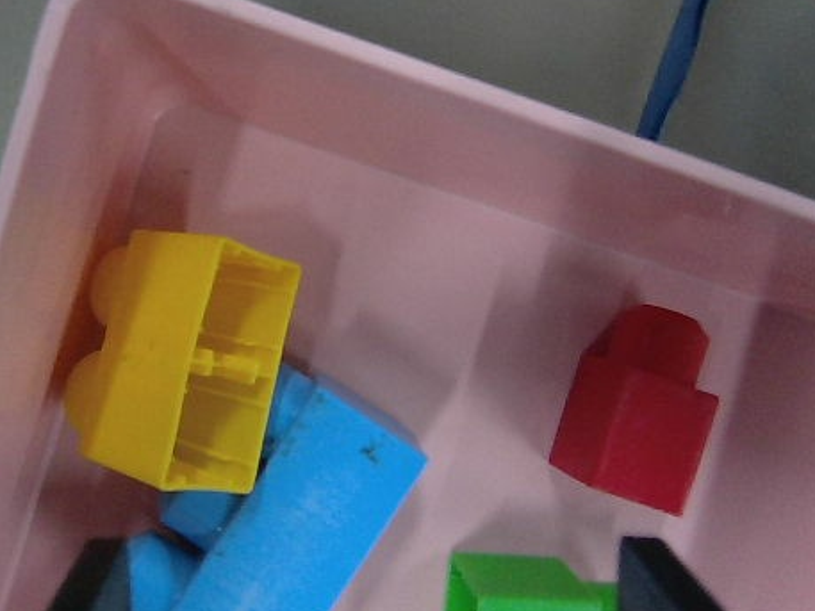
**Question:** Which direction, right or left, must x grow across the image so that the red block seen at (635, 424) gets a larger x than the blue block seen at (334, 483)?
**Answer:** right

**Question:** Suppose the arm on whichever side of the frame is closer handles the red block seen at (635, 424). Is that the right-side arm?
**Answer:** yes

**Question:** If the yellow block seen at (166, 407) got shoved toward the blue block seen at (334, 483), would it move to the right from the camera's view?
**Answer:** yes

